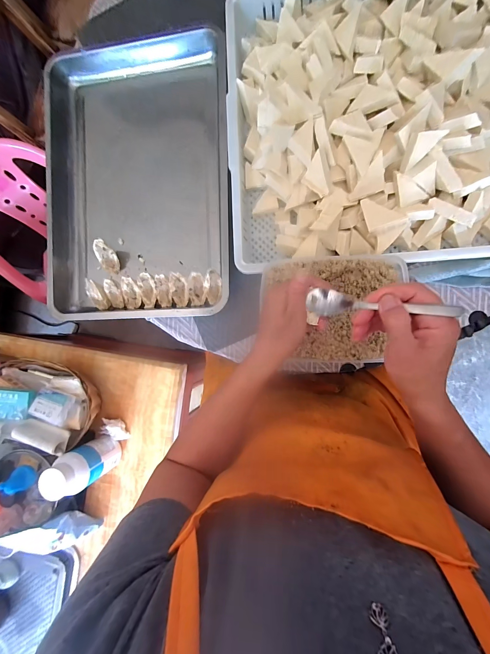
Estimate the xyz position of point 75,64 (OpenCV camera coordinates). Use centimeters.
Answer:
(-33.3, -51.4, 53.1)

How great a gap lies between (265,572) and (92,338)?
1.38 meters

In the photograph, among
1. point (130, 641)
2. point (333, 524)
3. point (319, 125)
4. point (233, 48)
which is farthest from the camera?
point (233, 48)

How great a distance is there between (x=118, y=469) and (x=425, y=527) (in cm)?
67.3

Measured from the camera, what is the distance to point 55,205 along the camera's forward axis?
51.2 cm

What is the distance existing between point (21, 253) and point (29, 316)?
41.3 cm

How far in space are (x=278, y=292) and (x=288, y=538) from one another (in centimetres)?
21.8

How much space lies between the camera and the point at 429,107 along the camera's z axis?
34.8cm

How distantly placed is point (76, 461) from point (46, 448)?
0.221ft

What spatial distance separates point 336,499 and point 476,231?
449 millimetres

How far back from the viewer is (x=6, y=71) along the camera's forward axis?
1.05m

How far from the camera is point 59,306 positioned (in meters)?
0.51

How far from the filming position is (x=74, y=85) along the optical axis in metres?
0.54

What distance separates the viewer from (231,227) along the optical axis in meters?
0.45

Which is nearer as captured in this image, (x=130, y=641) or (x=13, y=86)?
(x=130, y=641)

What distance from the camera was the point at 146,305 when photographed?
19.76 inches

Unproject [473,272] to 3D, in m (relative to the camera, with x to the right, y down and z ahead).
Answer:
(0.345, -0.082, 0.409)

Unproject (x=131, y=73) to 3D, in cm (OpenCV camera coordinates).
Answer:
(-22.3, -49.9, 53.3)

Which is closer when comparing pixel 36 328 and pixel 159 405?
pixel 159 405

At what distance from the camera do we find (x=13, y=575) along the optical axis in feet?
2.26

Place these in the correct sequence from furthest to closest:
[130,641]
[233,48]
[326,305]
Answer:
[233,48], [326,305], [130,641]

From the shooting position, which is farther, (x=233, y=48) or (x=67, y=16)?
(x=67, y=16)

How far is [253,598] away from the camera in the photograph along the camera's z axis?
0.17m
